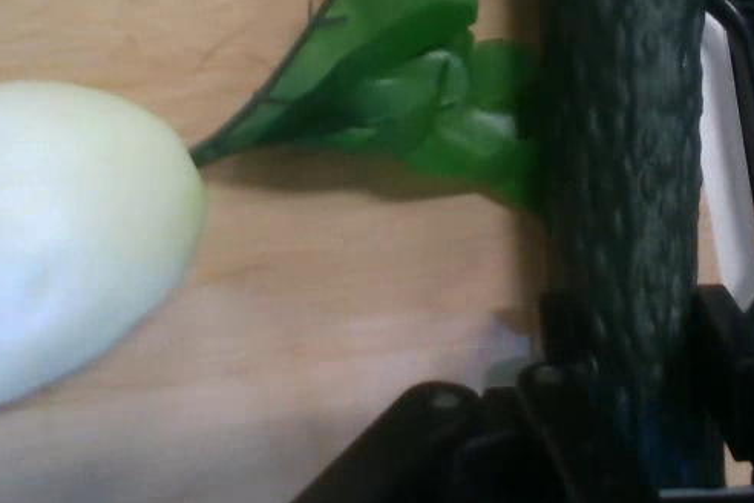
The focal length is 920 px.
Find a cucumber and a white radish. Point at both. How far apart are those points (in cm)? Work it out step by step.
Cucumber: pixel (619, 131), depth ≈ 17.8 cm
White radish: pixel (62, 227), depth ≈ 16.2 cm
Difference in the image plane ≈ 10.1 cm
Depth difference = 17.8 - 16.2 = 1.6 cm
Distance = √(difference in the image plane² + depth difference²) = √(10.1² + 1.6²) = 10.2 cm
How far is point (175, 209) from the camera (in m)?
0.18
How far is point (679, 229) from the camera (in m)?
0.18
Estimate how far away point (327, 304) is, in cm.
21.0
